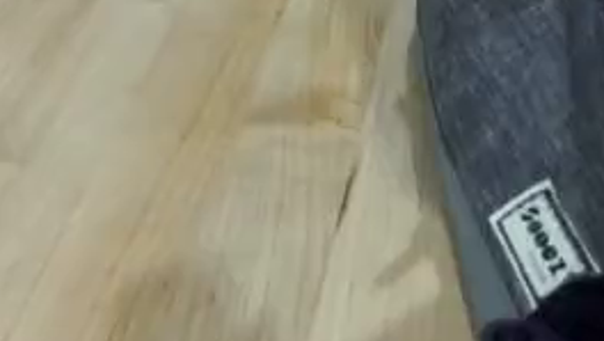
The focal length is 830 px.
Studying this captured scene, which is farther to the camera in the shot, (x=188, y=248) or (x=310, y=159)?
(x=310, y=159)

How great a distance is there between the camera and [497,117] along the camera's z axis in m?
0.23

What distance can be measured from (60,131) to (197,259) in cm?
8.8

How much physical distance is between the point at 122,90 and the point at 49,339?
11.5 centimetres

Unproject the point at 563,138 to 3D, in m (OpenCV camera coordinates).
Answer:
(0.070, -0.009, 0.216)

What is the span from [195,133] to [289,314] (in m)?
0.09

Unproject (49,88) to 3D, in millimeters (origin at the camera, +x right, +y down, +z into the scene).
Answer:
(-96, -31, 355)

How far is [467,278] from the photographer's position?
0.24m

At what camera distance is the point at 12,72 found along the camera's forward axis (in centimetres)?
36.6

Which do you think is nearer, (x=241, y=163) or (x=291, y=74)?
(x=241, y=163)

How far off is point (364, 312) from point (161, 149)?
0.11 meters

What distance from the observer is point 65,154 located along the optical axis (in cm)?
32.7

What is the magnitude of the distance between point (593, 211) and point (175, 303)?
0.14m

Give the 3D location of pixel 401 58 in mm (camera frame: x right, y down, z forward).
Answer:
(41, -45, 340)

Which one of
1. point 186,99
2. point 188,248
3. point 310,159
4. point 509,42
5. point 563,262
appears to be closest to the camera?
point 563,262

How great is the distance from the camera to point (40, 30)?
38.4 cm

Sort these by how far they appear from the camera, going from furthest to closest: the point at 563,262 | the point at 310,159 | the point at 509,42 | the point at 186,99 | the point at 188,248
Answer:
1. the point at 186,99
2. the point at 310,159
3. the point at 188,248
4. the point at 509,42
5. the point at 563,262

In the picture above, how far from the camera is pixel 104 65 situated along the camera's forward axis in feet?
1.18

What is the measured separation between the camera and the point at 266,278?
273 millimetres

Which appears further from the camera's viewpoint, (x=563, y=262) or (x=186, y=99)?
(x=186, y=99)

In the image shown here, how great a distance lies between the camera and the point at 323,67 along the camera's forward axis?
1.124 ft

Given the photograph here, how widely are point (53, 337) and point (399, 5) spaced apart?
194mm

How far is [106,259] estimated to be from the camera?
288 millimetres
